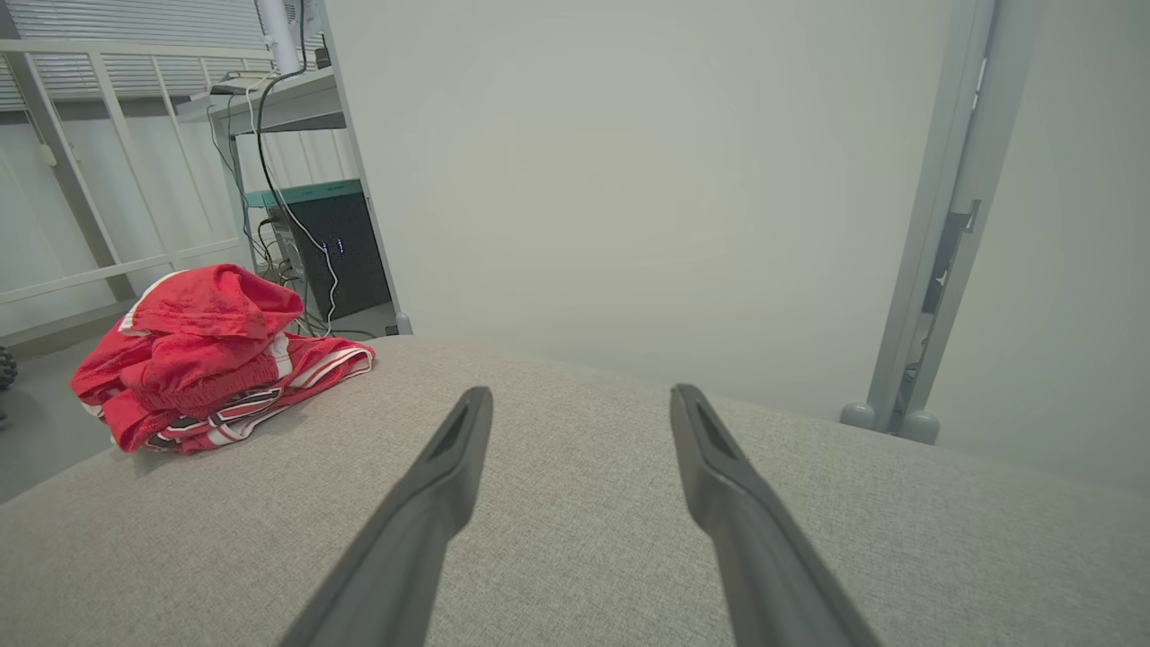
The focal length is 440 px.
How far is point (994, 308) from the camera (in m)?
0.48
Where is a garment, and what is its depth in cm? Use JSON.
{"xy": [216, 356], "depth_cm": 34.2}
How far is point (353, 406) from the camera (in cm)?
41.2
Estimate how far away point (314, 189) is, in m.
1.39
